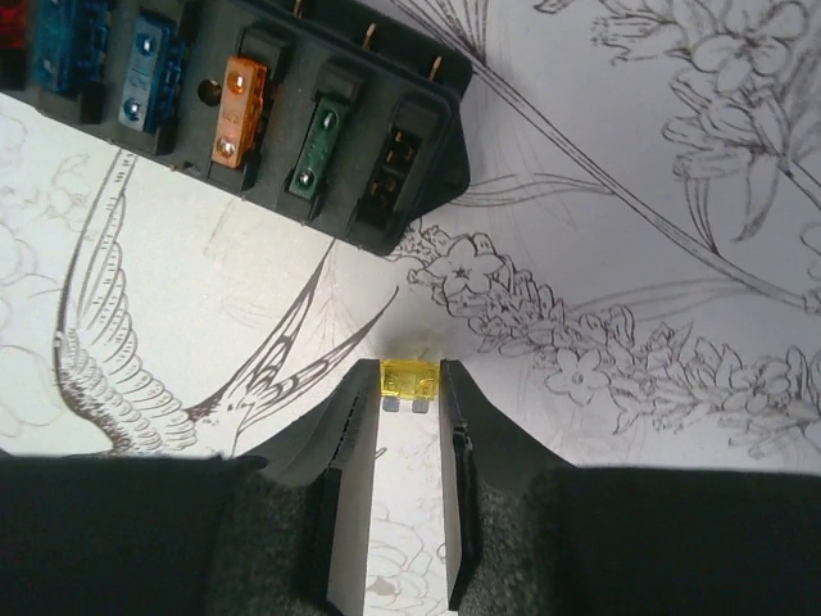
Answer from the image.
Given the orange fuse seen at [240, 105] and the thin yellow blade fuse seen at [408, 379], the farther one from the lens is the thin yellow blade fuse.
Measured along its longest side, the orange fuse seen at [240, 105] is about 1.9 cm.
